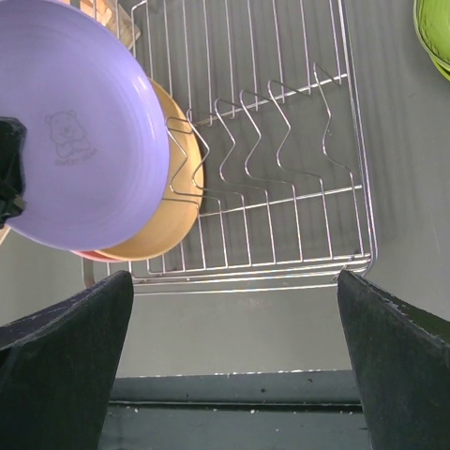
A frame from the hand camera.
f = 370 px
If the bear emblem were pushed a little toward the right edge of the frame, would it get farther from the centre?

no

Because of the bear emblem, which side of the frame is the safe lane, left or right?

right

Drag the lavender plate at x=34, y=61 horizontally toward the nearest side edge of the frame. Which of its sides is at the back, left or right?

right

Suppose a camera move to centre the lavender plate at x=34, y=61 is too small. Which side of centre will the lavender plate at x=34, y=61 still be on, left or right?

left

